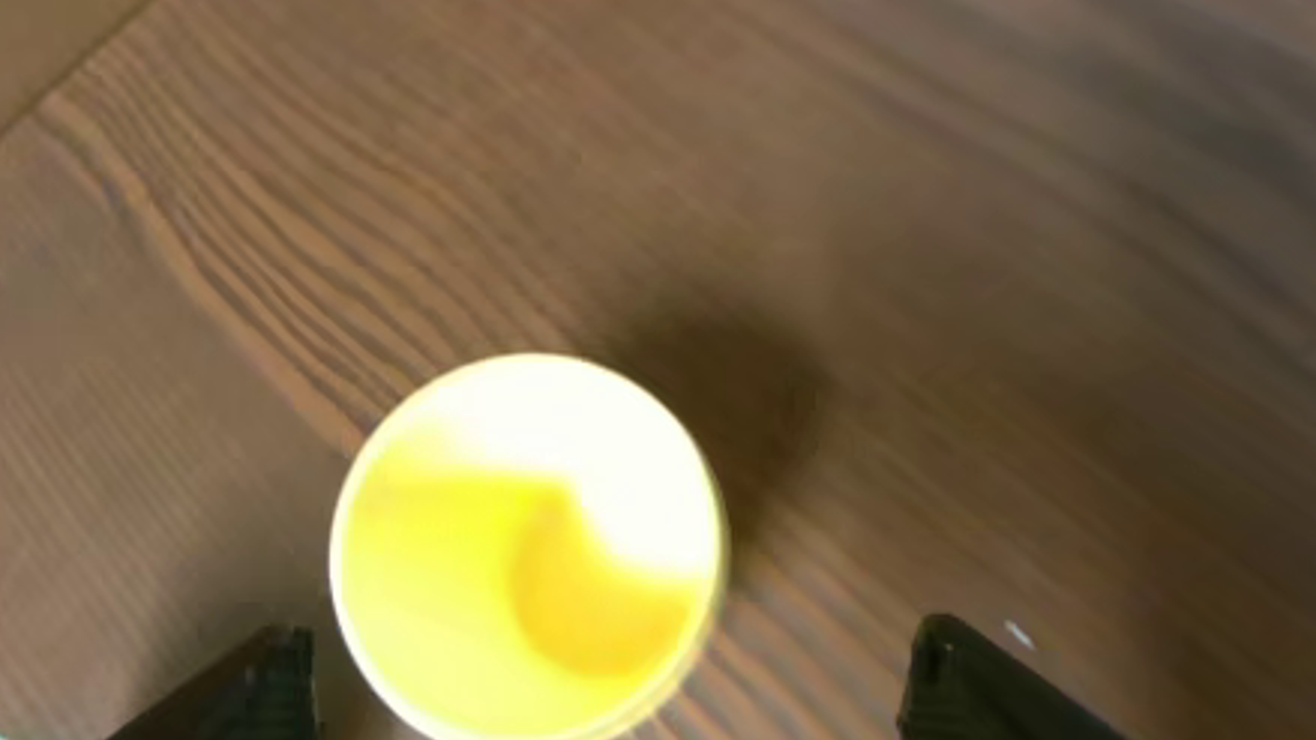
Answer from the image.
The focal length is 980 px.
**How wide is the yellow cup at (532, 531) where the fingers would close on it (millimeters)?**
about 76 mm

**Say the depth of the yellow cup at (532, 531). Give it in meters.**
about 0.266 m

